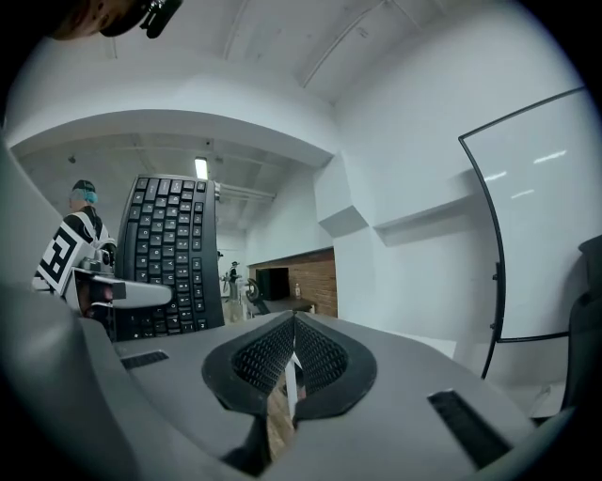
Q: Between point 294,178 and point 343,133, what's closest to the camera?
A: Point 343,133.
Q: Depth reading at the keyboard seen at 171,253?
A: ~0.16 meters.
